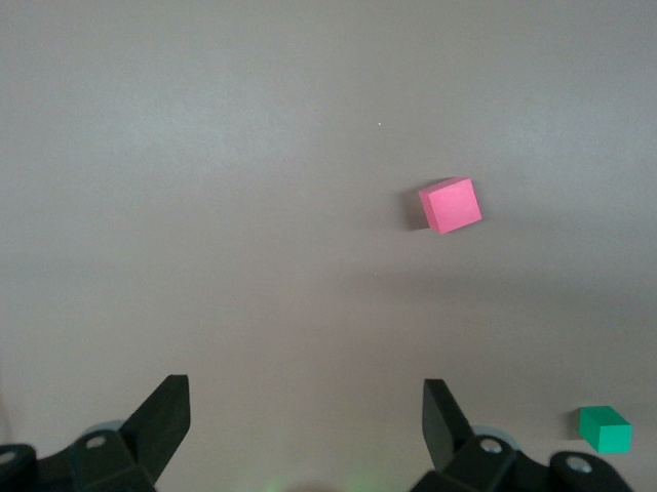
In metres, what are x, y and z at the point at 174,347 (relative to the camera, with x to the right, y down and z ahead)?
(-0.256, 0.159, 0.644)

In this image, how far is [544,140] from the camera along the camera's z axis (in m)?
0.575

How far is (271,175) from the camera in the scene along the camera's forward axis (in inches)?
23.05

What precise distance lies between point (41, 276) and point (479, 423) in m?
0.753

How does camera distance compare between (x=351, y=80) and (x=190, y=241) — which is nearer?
(x=351, y=80)

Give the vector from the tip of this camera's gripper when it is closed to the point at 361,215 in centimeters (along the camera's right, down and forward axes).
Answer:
(5.5, -11.4, 43.3)

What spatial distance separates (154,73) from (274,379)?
1.635 ft

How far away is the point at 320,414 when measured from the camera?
66.8 centimetres

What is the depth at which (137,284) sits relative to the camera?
0.621 m

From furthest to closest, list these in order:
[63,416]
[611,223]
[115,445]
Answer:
[63,416]
[611,223]
[115,445]

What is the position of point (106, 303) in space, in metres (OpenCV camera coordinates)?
(-0.358, 0.085, 0.628)

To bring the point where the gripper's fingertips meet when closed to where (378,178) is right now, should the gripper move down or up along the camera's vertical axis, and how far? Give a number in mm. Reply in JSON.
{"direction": "up", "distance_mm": 168}

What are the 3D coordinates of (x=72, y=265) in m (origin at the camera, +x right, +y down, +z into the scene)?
(-0.404, 0.024, 0.615)

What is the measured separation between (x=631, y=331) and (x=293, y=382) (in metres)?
0.556

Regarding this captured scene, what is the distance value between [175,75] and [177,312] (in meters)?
0.354

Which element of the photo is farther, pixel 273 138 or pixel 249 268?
pixel 249 268

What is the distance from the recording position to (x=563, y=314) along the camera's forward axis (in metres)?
0.630

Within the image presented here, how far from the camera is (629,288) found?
622 mm

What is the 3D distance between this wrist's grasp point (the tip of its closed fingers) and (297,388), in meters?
0.523

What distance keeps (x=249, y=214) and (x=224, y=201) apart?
0.140 ft

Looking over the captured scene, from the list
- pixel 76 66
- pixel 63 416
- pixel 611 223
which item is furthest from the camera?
pixel 63 416

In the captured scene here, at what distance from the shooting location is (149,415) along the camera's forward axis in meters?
0.120

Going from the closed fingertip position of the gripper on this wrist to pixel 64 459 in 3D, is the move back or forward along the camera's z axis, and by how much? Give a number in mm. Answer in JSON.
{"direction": "back", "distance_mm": 61}

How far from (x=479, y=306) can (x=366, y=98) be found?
362mm

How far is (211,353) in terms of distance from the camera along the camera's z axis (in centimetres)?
64.5

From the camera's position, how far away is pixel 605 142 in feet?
1.888

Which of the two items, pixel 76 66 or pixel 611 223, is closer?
pixel 76 66
